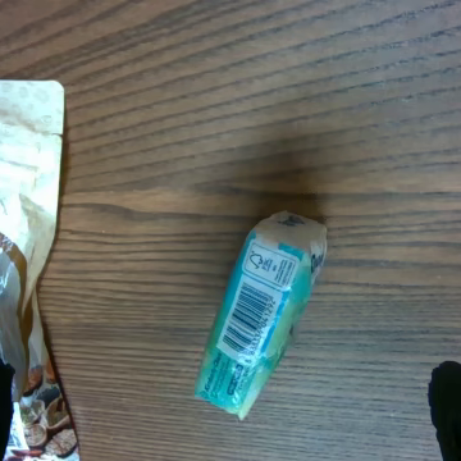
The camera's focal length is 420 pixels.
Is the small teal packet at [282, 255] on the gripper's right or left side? right
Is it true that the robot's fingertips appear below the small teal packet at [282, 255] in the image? yes
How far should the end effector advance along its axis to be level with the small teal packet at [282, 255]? 0.053m
